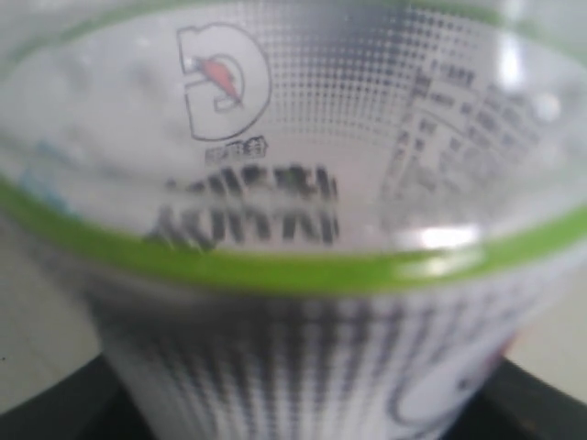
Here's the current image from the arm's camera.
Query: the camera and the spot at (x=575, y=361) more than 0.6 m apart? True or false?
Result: False.
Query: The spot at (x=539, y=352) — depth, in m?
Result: About 0.262 m.
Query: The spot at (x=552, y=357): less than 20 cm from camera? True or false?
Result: False.
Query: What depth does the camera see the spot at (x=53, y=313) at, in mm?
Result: About 194 mm.
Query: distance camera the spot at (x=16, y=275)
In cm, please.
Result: About 20.1 cm.
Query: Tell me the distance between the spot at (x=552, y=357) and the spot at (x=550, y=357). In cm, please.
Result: About 0.2 cm.
